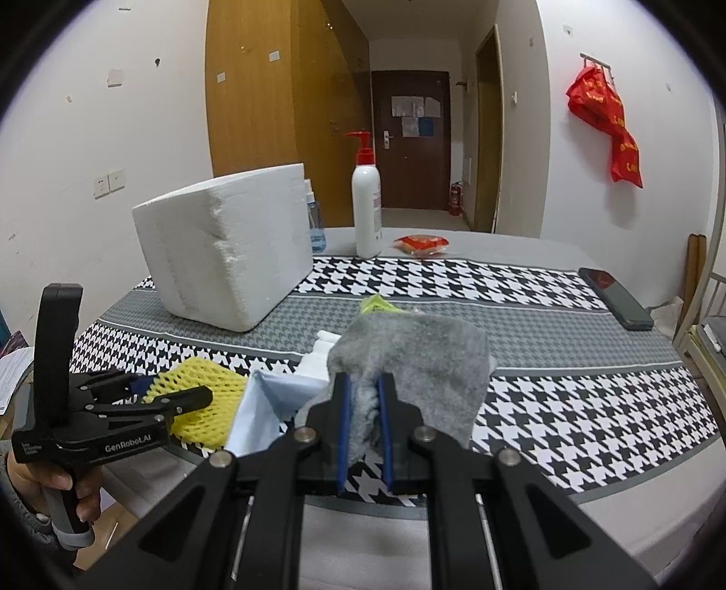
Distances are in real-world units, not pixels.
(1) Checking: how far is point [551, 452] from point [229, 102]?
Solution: 1864 millimetres
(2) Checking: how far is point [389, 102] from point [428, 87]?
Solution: 576 millimetres
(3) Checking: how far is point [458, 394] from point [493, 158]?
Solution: 2865 millimetres
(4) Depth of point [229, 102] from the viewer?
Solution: 1135 millimetres
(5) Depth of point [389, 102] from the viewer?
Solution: 2976 millimetres
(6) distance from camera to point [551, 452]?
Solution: 149 millimetres
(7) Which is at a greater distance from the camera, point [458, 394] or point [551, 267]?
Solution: Point [551, 267]
